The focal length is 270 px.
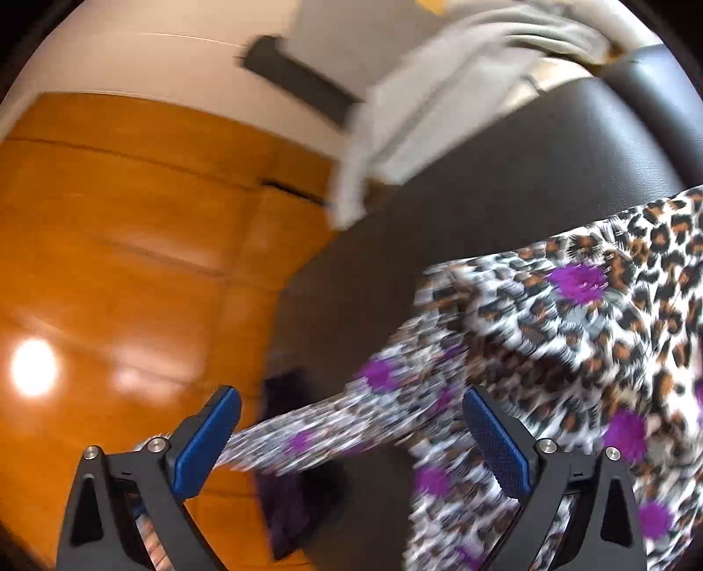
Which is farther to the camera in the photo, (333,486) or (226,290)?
(226,290)

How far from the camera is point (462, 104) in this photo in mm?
333

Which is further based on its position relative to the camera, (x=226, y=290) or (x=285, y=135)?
(x=285, y=135)

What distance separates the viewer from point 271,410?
42.1 cm

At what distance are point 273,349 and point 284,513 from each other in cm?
36.7

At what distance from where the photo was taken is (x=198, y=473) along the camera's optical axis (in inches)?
2.39

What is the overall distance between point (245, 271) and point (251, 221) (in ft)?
0.655

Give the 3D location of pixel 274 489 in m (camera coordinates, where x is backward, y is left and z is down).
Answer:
(-0.346, 0.118, 0.282)

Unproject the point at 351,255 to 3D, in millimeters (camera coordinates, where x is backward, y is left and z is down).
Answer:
(-371, -1, -73)

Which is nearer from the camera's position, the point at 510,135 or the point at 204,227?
the point at 510,135

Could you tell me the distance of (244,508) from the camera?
28.44 inches

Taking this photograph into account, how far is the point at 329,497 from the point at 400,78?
749 millimetres

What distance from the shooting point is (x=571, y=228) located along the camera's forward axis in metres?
0.115

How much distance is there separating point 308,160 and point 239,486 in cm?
138.0

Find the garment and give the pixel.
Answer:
(334,426)

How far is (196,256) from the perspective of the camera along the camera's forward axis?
2.683 ft

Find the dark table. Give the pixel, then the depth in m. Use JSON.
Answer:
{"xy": [505, 185], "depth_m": 0.164}

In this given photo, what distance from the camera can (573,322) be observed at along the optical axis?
0.300ft

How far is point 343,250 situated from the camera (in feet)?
1.316
